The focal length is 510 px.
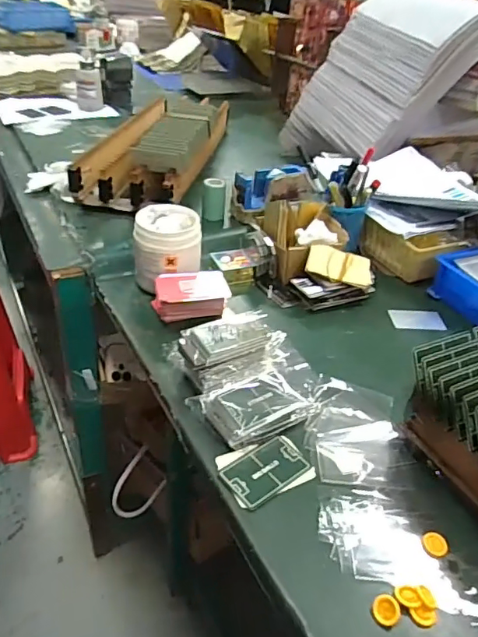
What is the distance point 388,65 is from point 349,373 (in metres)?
0.66

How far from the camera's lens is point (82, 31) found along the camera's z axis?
2.11 metres

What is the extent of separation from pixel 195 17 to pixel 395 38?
1.49 meters

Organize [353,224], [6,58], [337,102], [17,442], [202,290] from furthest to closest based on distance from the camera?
[6,58]
[17,442]
[337,102]
[353,224]
[202,290]

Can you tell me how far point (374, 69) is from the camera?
1.00m

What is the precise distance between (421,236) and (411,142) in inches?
13.90

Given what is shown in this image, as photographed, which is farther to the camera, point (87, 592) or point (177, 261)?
point (87, 592)

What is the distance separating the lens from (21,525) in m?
1.23

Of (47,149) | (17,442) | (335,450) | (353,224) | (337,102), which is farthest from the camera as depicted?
(17,442)

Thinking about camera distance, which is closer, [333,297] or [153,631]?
[333,297]

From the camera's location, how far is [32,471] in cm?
136.4

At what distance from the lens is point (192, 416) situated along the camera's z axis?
21.97 inches

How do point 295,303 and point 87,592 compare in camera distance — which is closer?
point 295,303

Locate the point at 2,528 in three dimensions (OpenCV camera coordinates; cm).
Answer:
(-56.4, 50.0, 121.8)

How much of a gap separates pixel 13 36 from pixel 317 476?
7.161 feet

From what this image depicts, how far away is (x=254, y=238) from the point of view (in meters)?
0.78

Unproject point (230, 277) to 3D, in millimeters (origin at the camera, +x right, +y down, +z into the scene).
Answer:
(-12, -62, 781)

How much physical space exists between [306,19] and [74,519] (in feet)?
4.54

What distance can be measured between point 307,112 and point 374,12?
0.730ft

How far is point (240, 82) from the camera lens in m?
1.62

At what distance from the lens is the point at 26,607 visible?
109.0 centimetres

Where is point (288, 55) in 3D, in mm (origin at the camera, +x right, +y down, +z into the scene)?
(134, -713, 1386)

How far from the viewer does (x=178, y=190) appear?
895mm
